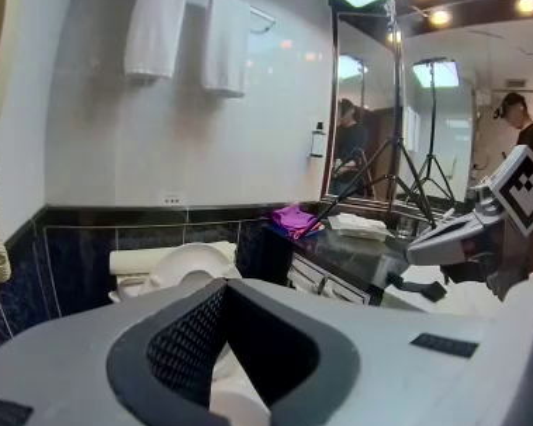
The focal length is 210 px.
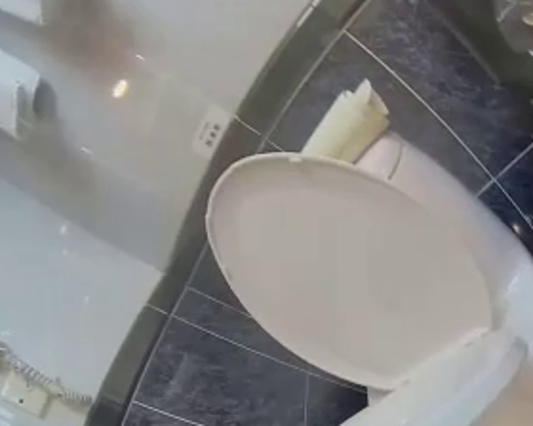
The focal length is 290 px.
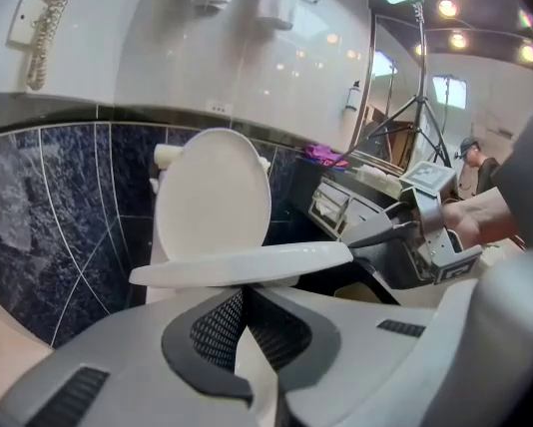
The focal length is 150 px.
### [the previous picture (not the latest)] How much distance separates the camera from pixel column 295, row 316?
~464 mm

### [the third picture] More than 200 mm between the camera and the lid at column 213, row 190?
Yes

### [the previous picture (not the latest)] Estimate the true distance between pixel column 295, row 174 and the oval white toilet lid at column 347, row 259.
~138 mm

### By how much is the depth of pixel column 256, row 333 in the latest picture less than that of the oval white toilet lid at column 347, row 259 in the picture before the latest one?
297 mm

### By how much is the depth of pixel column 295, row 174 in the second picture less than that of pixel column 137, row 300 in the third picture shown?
214 mm

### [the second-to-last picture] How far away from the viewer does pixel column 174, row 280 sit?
~797 mm

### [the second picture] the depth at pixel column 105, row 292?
~684 mm

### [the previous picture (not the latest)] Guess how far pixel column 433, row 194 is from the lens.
~366 mm

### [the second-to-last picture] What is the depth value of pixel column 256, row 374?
~681 mm

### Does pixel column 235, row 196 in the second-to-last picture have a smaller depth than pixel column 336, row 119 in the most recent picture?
Yes

